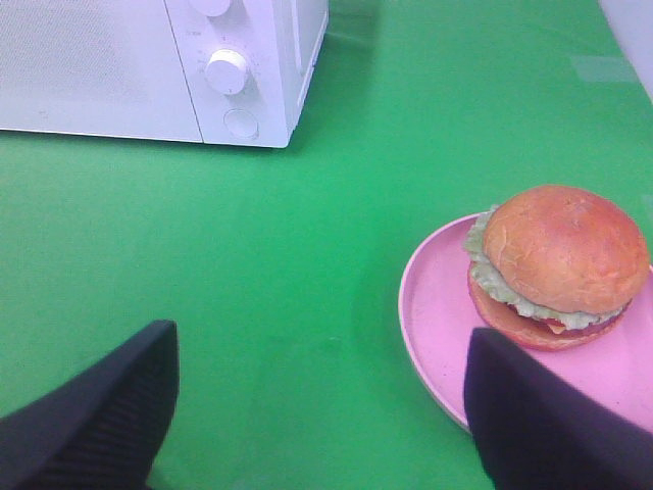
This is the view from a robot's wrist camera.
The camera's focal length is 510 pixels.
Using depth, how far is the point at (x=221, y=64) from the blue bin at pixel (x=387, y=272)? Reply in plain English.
I can't spot any blue bin.
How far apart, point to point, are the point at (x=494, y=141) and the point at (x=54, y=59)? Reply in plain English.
About 43.3 cm, straight-line.
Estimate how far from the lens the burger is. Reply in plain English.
The camera is 29.3 cm from the burger.
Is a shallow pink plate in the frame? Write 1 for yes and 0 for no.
1
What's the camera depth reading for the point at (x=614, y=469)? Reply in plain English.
About 7.2 cm.
